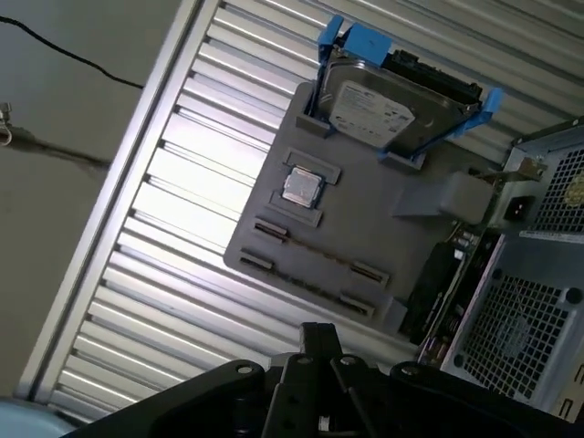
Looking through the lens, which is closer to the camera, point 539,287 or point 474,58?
point 539,287

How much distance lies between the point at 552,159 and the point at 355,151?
0.584 feet

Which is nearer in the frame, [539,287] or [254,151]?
[539,287]

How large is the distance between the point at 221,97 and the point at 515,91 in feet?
1.02

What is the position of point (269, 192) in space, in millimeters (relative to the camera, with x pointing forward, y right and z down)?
(360, -23, -30)

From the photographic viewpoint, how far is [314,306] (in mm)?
378

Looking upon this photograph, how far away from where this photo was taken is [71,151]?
3.699 ft

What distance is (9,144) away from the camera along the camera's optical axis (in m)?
0.46

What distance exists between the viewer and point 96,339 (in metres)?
0.38

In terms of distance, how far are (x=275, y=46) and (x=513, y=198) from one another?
286 mm

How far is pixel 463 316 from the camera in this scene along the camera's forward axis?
329 mm

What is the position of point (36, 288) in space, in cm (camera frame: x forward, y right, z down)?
(114.3, -82.0, 21.0)

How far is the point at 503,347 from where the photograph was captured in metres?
0.27

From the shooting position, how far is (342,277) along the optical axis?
368 millimetres

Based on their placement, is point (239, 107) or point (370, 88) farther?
point (239, 107)

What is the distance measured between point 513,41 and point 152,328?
486 mm

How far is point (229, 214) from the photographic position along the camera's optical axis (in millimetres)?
377

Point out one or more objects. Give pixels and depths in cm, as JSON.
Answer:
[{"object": "ram", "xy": [315, 251], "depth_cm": 36.6}]
